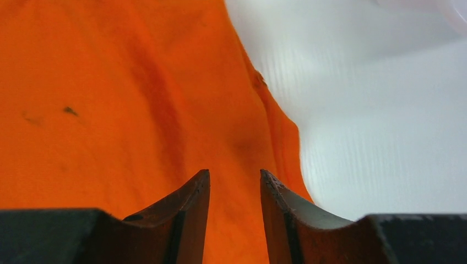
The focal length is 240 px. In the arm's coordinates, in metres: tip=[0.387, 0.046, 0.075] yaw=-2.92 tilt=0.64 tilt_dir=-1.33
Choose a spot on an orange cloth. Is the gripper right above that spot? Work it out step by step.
Orange cloth: at (138, 105)
Going straight down, the gripper lands at: (236, 155)
Error right in the image ≈ -0.080 m
Error up in the image ≈ 0.042 m
Image right, in the arm's axes = (cos(yaw), sin(yaw)) = (cos(-2.92), sin(-2.92)) = (-0.976, -0.220)
Image up, in the arm's axes = (-sin(yaw), cos(yaw)) = (0.220, -0.976)
Move = error right × image right + error up × image up = -0.080 × (-0.976, -0.220) + 0.042 × (0.220, -0.976) = (0.087, -0.023) m
New position = tip + move = (0.387, 0.046) + (0.087, -0.023) = (0.474, 0.023) m
Length of the move = √(0.087² + (-0.023)²) = 0.090 m
Lined up (within 0.02 m)? 0.090 ≥ 0.02, so no
